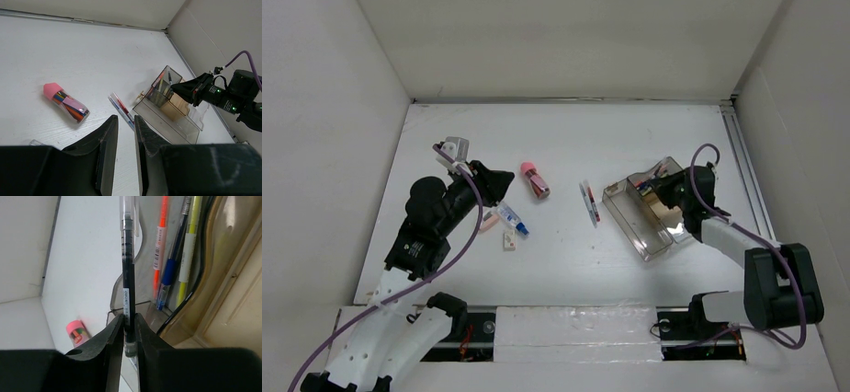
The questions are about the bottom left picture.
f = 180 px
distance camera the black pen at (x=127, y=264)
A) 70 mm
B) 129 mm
B) 129 mm
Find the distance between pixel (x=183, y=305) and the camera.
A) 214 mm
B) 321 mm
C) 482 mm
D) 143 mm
D) 143 mm
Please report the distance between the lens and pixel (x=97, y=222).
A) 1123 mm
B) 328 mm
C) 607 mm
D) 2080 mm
B) 328 mm
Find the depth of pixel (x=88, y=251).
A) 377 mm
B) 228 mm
A) 377 mm
